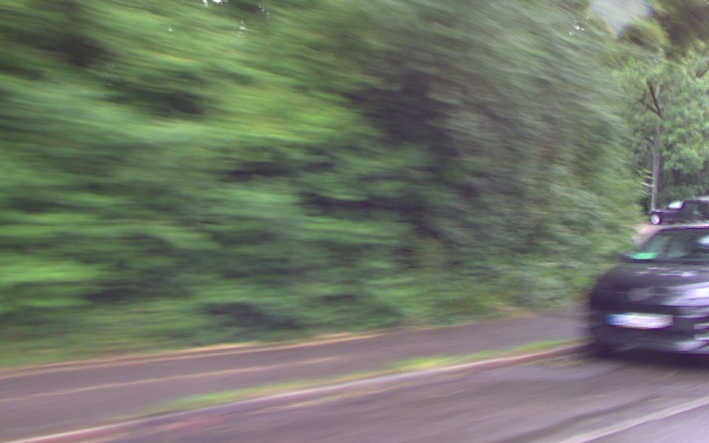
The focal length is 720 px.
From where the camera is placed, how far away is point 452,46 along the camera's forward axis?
7.87m

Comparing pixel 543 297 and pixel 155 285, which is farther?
pixel 543 297

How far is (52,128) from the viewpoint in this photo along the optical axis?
21.1ft

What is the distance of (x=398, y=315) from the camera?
9.09m

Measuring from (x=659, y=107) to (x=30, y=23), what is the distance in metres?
44.8

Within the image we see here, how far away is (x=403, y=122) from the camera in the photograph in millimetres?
9162

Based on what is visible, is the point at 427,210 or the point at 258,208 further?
the point at 427,210

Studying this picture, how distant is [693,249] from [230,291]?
20.3ft

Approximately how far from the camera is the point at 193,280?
24.1ft

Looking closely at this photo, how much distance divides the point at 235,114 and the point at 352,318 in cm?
278

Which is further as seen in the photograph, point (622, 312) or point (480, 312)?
point (480, 312)

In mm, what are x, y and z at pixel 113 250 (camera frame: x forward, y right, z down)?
(6871, -2327, 263)

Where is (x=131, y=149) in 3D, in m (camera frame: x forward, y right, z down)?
(7.53, -2.36, -0.74)

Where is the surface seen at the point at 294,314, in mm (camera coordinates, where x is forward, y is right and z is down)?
(8250, -691, 1022)

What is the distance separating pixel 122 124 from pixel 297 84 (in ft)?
8.17

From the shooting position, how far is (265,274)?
7826 mm

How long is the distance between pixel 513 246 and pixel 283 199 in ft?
15.6

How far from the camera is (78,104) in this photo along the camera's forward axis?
20.3ft

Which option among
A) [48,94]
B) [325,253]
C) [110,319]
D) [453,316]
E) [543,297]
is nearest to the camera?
[48,94]

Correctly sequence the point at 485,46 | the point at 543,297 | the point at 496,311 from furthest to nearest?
the point at 543,297
the point at 496,311
the point at 485,46

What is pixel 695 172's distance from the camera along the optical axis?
46.3 meters

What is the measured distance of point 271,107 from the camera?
7856 mm

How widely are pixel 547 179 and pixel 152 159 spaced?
7.42 m
